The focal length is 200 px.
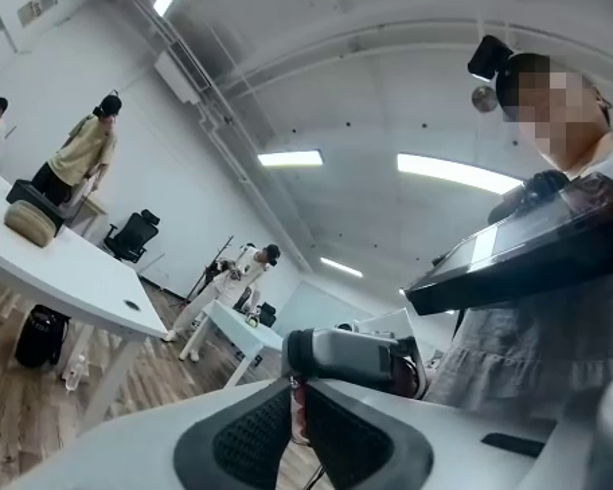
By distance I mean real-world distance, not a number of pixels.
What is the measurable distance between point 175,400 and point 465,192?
155.56 inches

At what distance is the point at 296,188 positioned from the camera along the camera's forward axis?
4.75 metres

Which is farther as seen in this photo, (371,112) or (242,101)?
(242,101)

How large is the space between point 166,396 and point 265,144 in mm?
4256

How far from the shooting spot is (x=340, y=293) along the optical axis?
5608mm

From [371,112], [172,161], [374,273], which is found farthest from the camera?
[374,273]

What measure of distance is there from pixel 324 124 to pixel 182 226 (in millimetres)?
3048

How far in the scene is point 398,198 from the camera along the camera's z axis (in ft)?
10.84

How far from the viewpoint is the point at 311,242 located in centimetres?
515.3

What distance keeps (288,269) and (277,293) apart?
0.79 m

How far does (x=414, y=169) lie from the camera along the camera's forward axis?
5.855ft

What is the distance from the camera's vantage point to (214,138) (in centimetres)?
312.7

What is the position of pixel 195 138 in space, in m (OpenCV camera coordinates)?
(-1.999, -2.037, 3.354)

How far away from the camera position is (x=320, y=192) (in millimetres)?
4409

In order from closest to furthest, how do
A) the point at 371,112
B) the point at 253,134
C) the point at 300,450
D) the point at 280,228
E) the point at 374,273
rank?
the point at 300,450 → the point at 371,112 → the point at 253,134 → the point at 280,228 → the point at 374,273

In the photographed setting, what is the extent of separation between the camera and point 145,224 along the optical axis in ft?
8.93

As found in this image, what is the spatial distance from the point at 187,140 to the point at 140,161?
0.92 metres

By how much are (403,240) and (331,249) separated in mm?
2577

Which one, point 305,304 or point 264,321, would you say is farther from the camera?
point 305,304

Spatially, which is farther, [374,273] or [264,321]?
[374,273]

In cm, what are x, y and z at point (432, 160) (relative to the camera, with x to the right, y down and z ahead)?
(107.7, -76.1, 159.8)

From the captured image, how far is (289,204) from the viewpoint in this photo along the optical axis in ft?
13.94

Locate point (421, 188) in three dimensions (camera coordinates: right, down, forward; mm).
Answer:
(1727, -895, 2889)
